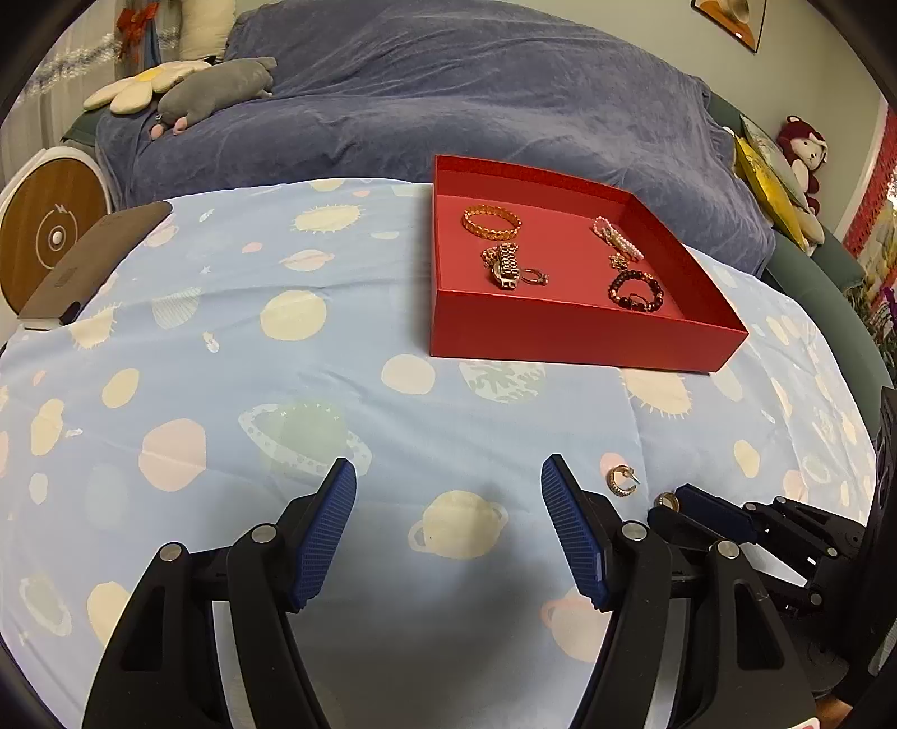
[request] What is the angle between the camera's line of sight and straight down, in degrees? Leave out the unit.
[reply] 40
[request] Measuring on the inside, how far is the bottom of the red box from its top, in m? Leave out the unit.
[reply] 0.047
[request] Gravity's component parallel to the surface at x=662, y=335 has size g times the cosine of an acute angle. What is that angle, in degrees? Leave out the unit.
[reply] 0
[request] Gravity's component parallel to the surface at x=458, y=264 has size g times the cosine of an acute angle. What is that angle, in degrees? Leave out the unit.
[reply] 89
